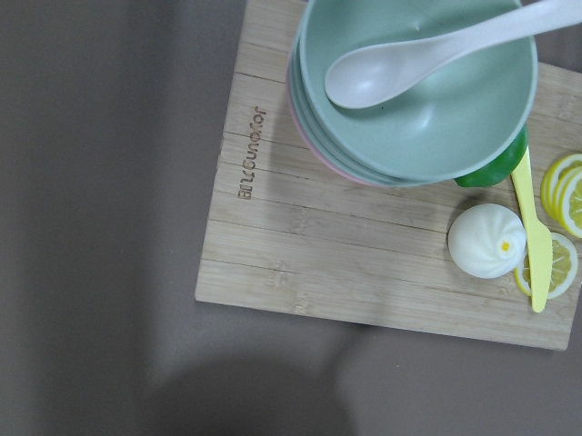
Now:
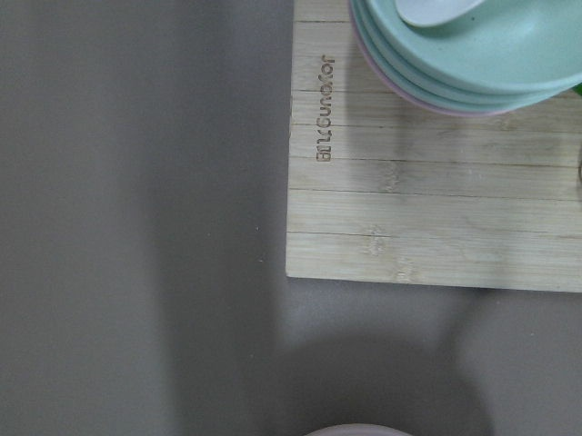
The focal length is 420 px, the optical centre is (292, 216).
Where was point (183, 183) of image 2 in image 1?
[103, 198]
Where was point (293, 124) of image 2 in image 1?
[221, 162]
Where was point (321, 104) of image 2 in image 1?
[249, 149]
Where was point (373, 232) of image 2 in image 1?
[279, 267]
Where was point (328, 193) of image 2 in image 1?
[244, 227]
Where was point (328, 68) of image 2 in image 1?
[259, 118]
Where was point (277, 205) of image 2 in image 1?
[195, 232]
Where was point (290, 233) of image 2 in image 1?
[204, 260]
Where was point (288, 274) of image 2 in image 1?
[196, 298]
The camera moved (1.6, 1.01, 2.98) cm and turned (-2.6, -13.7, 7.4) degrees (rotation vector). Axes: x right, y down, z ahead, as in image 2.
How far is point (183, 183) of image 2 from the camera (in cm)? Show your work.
In image 1: (103, 198)
Lens distortion: small
With the camera's turn undone = (103, 198) rotated by (2.6, 13.7, -7.4) degrees = (212, 197)
Shift in x = 212 − 183 = 29 px
Pixels from centre = 212 − 292 = -80 px
Depth = (focal length × move right − pixels from centre × move ahead) / shift = (420 × 1.6 − (-80) × 2.98) / 29 = (672 − (-238.4)) / 29 = 910.4 / 29 = 31.4 cm
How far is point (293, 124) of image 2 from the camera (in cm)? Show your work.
In image 1: (221, 162)
Lens distortion: small
With the camera's turn undone = (221, 162) rotated by (2.6, 13.7, -7.4) degrees = (314, 146)
Shift in y = 146 − 124 = 22 px
Pixels from centre = 146 − 216 = -70 px
Depth = (focal length × move down − pixels from centre × move ahead) / shift = (420 × 1.01 − (-70) × 2.98) / 22 = (424.2 − (-208.6)) / 22 = 632.8 / 22 = 28.8 cm
